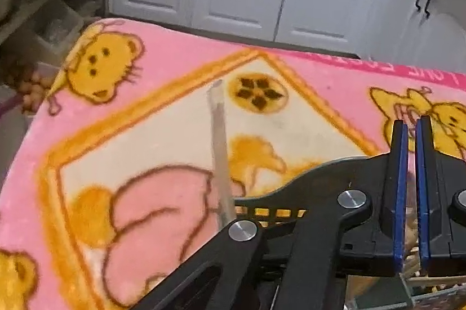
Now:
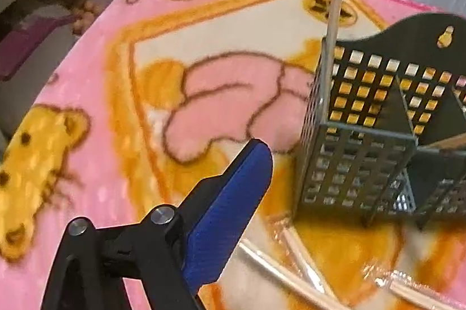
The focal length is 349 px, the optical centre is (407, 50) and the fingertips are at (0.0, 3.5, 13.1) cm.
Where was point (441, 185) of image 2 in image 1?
[388, 309]
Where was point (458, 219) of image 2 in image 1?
out of view
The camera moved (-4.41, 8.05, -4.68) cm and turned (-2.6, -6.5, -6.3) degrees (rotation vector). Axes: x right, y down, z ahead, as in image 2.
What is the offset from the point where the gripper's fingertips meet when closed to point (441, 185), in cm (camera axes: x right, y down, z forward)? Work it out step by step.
Same point in image 1: (388, 309)
Lens distortion: too large to triangulate
Estimated depth ≈ 24.5 cm
Right of the camera ≈ 2.5 cm
Down from the camera ≈ 10.1 cm
Offset = (right, down, depth) - fingertips = (2.5, 10.1, 24.5) - (0.0, 3.5, 13.1) = (2.5, 6.6, 11.4) cm
Would the fingertips close on that exact spot? no
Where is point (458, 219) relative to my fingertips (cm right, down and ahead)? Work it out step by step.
Same point in image 1: out of view, so can't triangulate
Estimated depth ≈ 28.4 cm
Right of the camera ≈ 4.6 cm
Down from the camera ≈ 15.2 cm
Offset = (right, down, depth) - fingertips = (4.6, 15.2, 28.4) - (0.0, 3.5, 13.1) = (4.6, 11.7, 15.3) cm
Would the fingertips close on that exact spot? no
